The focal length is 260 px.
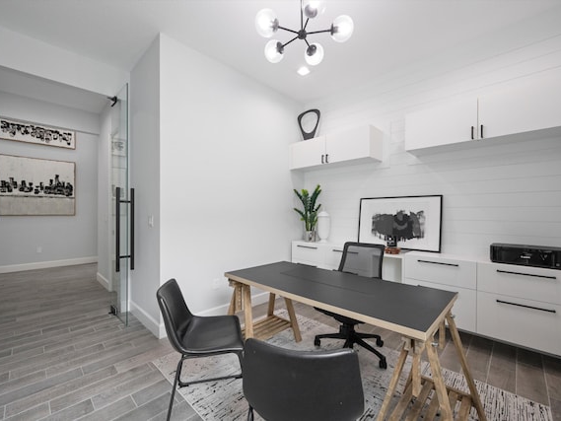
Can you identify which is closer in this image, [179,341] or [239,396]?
[179,341]

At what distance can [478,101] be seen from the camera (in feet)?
8.31

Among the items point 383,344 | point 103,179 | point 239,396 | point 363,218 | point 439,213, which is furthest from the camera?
point 103,179

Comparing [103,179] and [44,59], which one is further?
[103,179]

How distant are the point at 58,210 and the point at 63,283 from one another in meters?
2.22

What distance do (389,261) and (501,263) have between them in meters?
1.17

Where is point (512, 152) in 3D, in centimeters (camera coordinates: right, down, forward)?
(233, -59, 268)

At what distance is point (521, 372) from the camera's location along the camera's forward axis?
7.13ft

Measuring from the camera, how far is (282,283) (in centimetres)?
206

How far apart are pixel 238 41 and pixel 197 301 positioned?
9.67ft

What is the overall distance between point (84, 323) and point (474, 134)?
183 inches

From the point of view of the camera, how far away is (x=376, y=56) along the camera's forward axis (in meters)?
3.14

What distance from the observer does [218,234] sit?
3.16 metres

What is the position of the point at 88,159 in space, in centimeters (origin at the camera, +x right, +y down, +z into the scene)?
(-476, -127, 621)

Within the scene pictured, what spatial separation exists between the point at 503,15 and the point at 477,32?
236 millimetres

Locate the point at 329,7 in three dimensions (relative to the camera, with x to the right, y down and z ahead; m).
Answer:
(0.44, -1.83, 2.34)

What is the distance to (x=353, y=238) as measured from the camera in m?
3.82

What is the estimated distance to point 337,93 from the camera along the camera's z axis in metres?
4.03

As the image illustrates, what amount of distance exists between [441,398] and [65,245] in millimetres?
7412

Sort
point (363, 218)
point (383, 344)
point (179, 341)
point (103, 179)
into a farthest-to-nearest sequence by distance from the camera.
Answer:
point (103, 179) → point (363, 218) → point (383, 344) → point (179, 341)

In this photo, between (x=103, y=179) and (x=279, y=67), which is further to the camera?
(x=103, y=179)

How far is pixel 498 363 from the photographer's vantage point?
2.30m

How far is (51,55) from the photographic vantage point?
109 inches
